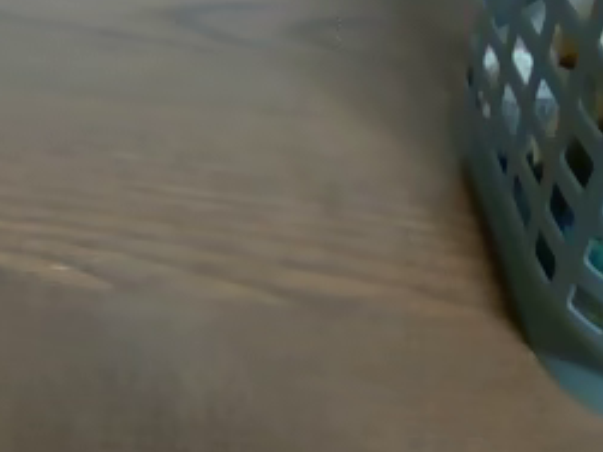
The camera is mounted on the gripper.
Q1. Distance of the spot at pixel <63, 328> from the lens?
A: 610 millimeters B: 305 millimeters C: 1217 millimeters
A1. B

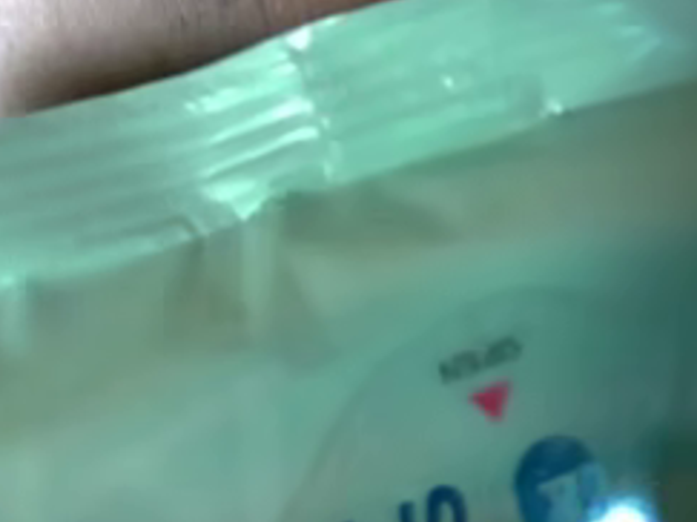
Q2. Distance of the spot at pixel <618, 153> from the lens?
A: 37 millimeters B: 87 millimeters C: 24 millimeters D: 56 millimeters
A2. D

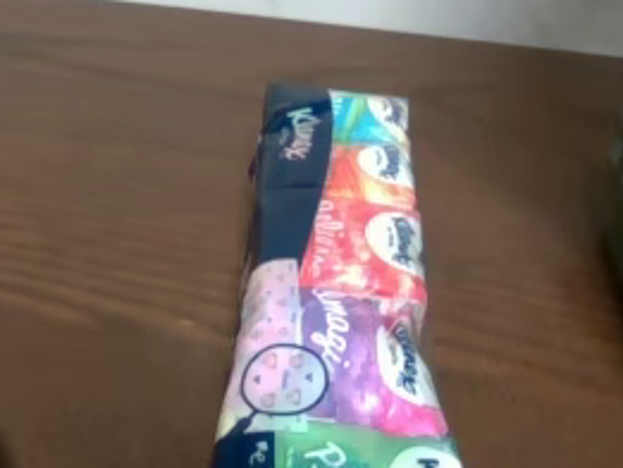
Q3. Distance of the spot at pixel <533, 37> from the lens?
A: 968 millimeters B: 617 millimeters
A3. B

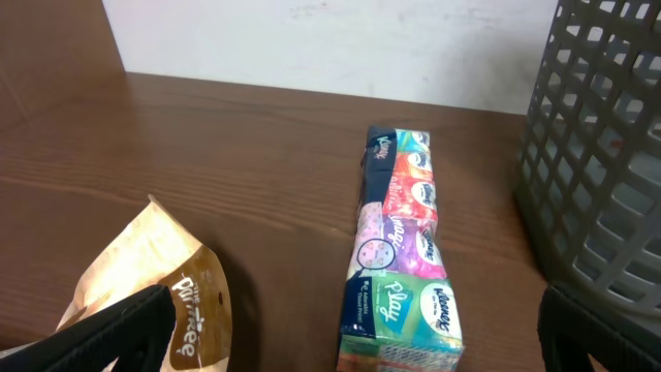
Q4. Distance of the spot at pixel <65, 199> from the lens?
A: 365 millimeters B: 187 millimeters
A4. A

